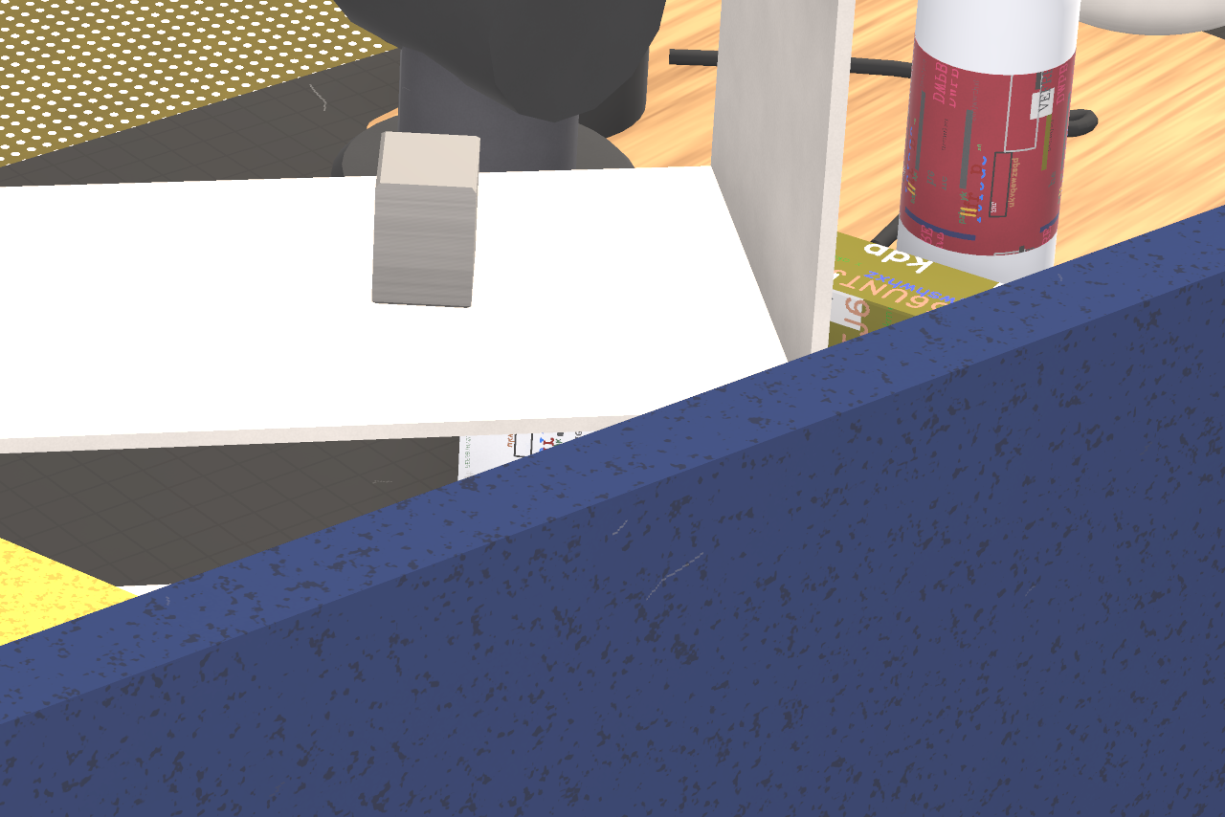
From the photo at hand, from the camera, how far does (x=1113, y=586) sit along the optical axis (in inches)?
41.52

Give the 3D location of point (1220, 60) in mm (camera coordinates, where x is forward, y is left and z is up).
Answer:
(2268, -256, 146)

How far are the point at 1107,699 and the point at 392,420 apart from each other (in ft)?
1.970

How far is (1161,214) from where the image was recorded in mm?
2142

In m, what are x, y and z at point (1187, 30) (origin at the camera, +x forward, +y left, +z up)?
(2.262, -0.241, 0.159)

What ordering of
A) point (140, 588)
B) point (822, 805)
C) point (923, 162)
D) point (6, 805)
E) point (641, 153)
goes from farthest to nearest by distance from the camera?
1. point (641, 153)
2. point (923, 162)
3. point (140, 588)
4. point (822, 805)
5. point (6, 805)

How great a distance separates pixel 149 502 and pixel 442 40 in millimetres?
216

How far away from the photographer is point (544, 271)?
1.733 metres

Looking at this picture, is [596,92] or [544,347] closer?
[544,347]

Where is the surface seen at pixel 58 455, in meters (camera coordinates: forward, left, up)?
(1.933, 0.198, -0.017)

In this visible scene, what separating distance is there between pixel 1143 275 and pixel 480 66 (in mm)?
968

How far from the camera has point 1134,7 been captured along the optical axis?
2.241 m

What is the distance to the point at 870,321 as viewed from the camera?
1988mm

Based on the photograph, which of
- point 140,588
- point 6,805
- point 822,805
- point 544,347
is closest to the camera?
point 6,805

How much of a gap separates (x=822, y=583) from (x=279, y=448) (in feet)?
3.159

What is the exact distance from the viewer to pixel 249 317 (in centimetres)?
169.6

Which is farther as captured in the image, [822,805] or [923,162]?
[923,162]

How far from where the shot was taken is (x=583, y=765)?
3.195 ft

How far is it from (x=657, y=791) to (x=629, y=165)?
1.101 meters

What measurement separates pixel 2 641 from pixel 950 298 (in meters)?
0.417

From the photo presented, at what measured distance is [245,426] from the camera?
64.41 inches

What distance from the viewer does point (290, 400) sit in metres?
1.651
